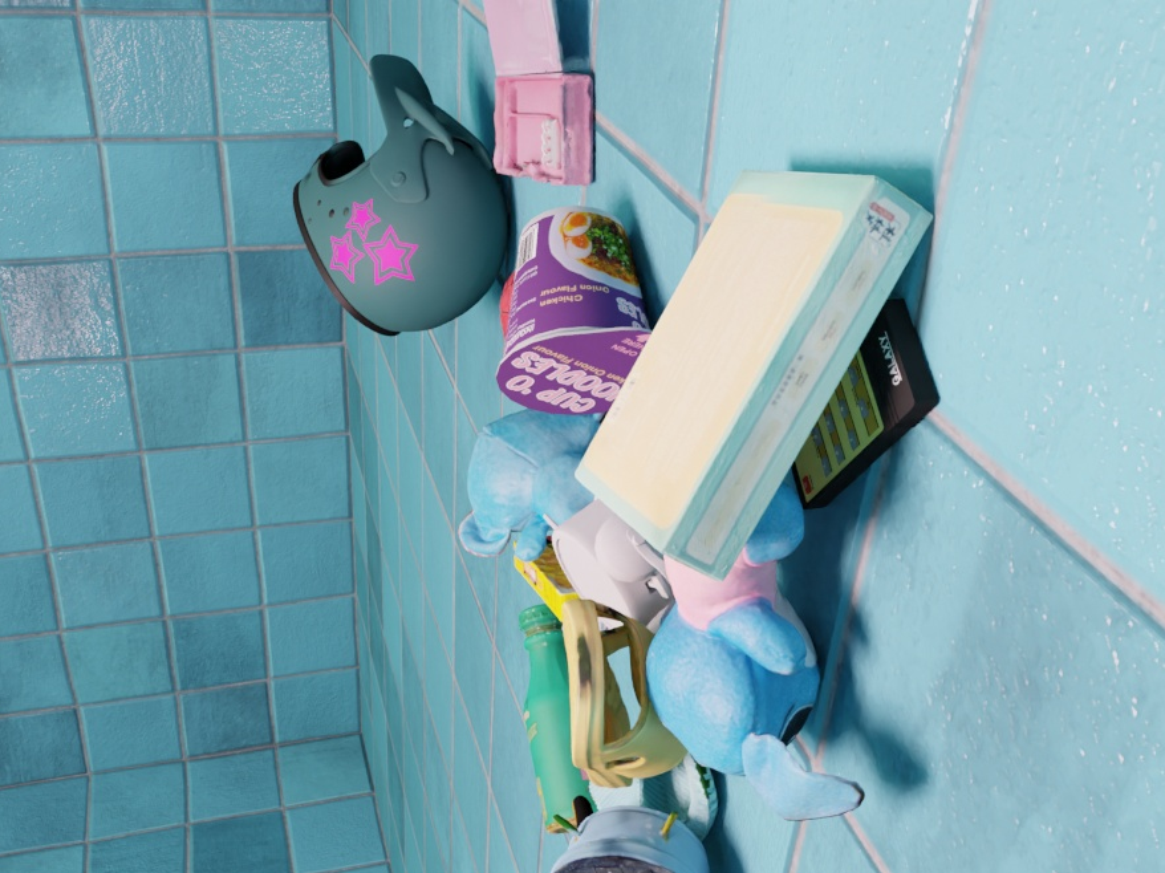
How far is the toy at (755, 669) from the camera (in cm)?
66.5
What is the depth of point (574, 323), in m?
0.84
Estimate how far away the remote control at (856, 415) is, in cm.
61.9
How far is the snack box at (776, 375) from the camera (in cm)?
60.9
